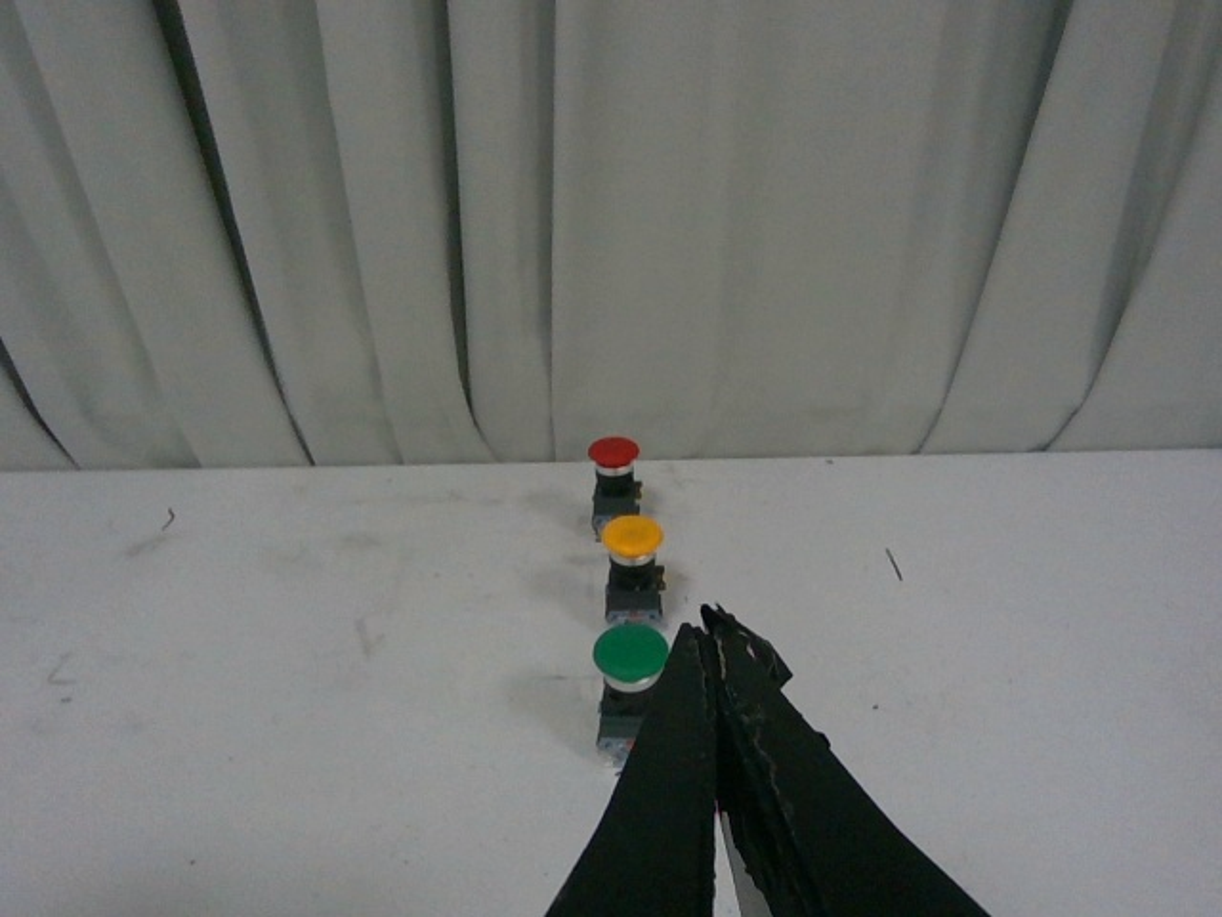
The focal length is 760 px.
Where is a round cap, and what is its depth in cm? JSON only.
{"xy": [631, 650], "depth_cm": 38.5}
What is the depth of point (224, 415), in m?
0.674
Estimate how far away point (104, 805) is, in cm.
40.1
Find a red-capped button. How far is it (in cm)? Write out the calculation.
Location: (613, 449)
Edges: (589, 451), (638, 451)
Span in pixels = 638 - 589 = 49 px
True span: about 3.7 cm
Distance from the camera = focal length * true span / span in pixels = 760 * 3.7 / 49 = 57.4 cm
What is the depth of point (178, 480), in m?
0.700
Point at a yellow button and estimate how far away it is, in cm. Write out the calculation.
Location: (631, 535)
Edges: (602, 537), (661, 537)
Span in pixels = 661 - 602 = 59 px
True span: about 3.6 cm
Distance from the camera = focal length * true span / span in pixels = 760 * 3.6 / 59 = 46.4 cm
